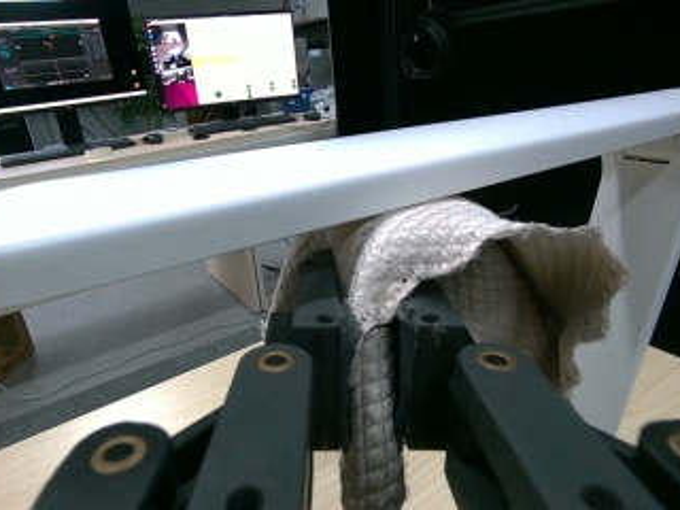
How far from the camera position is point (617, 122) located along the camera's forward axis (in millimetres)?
142

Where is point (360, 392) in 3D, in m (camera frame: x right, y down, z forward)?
(0.003, 0.024, 0.082)

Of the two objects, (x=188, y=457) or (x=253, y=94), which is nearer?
(x=188, y=457)

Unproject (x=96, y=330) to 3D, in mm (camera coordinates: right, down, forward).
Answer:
(-1059, 328, 1955)

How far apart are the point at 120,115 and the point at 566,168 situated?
350.1cm

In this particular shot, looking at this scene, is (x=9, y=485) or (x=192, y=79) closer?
(x=9, y=485)

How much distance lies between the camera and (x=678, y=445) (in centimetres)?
5.7

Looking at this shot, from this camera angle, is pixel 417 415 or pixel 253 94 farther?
pixel 253 94

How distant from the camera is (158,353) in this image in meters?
1.767

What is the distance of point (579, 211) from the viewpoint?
125.7 centimetres

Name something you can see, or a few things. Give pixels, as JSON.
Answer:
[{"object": "cloth", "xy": [464, 273]}]

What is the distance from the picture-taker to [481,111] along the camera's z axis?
1.376 m

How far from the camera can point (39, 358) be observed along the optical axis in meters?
1.783

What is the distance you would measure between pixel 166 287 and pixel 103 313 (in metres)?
0.319

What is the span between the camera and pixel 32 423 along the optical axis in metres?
1.435

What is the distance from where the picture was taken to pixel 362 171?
0.308ft

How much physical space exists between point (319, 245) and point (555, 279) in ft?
0.190

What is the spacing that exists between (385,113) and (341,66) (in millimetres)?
214
